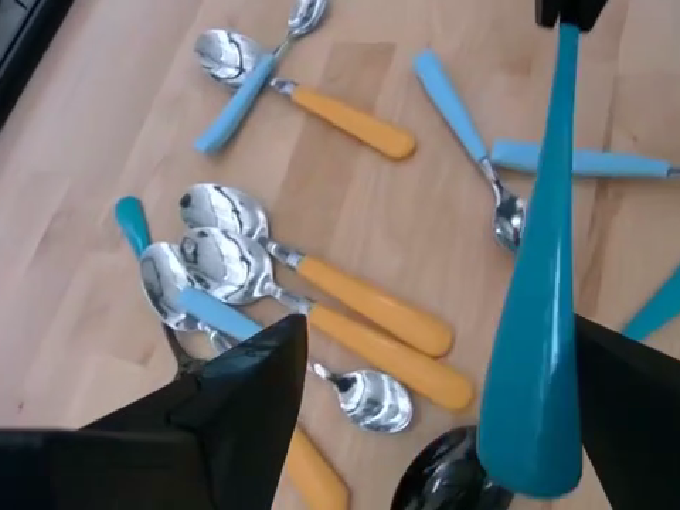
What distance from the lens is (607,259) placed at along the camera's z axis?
8.61 inches

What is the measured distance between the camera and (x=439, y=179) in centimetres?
26.7

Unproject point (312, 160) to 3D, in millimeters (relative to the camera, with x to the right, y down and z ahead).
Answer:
(-17, -62, 305)

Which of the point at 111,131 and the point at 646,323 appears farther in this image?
the point at 111,131

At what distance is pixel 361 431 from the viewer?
235 mm

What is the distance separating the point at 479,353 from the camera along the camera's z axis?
8.91 inches

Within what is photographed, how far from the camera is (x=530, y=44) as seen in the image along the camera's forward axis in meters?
0.276

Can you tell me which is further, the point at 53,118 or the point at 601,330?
the point at 53,118

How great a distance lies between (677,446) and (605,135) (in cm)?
22.5

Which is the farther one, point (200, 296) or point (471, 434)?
point (200, 296)

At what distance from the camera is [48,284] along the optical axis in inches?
13.85

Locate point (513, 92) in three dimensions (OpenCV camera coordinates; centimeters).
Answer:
(10.5, -9.8, 26.9)

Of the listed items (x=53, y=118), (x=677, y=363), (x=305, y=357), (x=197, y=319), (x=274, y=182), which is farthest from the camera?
(x=53, y=118)

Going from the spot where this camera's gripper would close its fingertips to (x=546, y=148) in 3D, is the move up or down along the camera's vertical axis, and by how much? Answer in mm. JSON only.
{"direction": "up", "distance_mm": 44}

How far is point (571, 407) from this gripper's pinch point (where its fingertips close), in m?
0.036

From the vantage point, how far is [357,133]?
0.292m

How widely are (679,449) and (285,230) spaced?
0.823 feet

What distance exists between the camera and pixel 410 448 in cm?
22.3

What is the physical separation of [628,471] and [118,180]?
0.374 meters

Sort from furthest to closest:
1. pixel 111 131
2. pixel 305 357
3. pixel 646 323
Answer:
pixel 111 131, pixel 646 323, pixel 305 357

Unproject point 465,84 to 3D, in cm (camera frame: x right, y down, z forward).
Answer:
(7.9, -10.8, 28.3)

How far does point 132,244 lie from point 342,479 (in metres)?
0.214

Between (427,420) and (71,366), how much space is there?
0.239 metres

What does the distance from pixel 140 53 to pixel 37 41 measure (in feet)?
0.403

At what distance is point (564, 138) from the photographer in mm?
97

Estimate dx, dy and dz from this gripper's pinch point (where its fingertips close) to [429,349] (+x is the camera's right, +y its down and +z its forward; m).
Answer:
(0.026, 0.028, 0.123)

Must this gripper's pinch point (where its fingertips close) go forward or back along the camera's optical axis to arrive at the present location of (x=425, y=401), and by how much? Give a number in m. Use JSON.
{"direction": "forward", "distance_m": 0.120}
